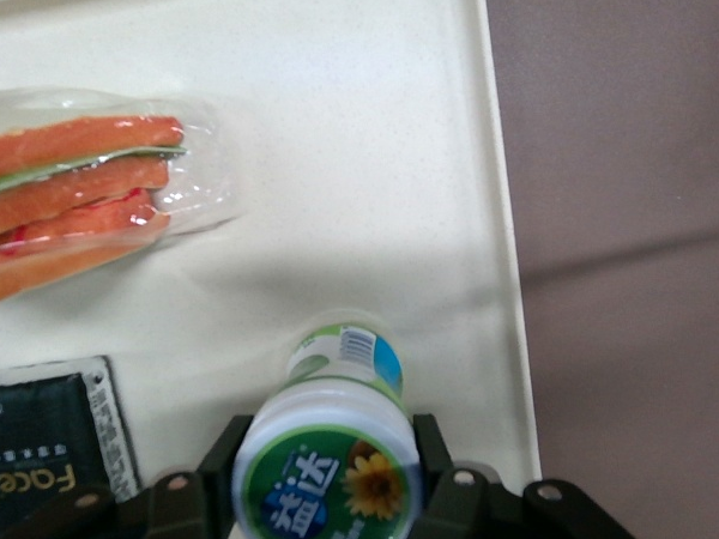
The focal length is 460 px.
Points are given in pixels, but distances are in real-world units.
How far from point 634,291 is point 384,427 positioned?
0.135m

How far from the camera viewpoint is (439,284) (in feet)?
0.640

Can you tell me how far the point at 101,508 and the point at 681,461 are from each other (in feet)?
0.764

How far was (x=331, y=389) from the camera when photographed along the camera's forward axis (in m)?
0.132

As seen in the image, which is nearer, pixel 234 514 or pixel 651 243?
pixel 234 514

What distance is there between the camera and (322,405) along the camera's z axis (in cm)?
12.6

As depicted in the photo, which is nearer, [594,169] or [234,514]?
[234,514]

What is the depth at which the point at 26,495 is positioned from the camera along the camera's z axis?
200mm

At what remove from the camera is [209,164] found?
0.190 meters

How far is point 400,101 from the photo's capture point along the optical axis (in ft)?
0.602

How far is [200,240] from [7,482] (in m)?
0.134

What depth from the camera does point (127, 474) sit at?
0.690 ft

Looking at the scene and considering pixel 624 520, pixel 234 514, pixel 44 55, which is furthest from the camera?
pixel 624 520

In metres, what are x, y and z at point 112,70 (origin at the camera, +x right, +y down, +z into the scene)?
(-0.099, -0.080, 0.186)

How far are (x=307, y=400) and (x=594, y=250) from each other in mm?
138

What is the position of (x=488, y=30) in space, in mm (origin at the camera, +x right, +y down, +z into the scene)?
(50, -92, 177)

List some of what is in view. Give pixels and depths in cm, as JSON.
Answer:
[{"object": "tray", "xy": [373, 164], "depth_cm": 18.8}, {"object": "green gum", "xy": [331, 459], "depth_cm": 12.6}]

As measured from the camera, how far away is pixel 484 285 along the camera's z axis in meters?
0.194
